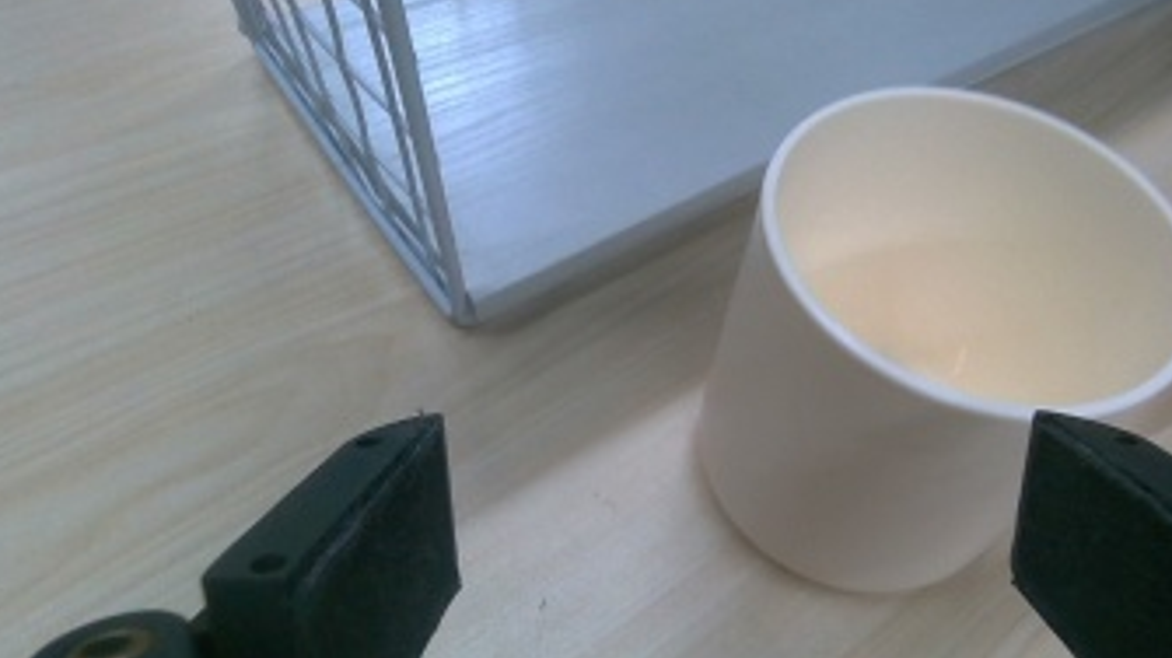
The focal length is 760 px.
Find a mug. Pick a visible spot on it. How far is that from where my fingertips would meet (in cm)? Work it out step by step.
Where the fingertips would meet: at (726, 460), depth ~ 11.4 cm
Mug: at (974, 288), depth ~ 18.7 cm
Forward = object depth - fingertip depth = 18.7 - 11.4 = 7.3 cm
Right of the fingertips ~ 6.8 cm
Down from the fingertips ~ -3.8 cm
Distance = sqrt(forward**2 + right**2 + down**2) = sqrt(7.3**2 + 6.8**2 + (-3.8)**2) = 10.7 cm
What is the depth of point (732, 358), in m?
0.16
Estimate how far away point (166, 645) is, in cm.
6.2
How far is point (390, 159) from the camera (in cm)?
23.9
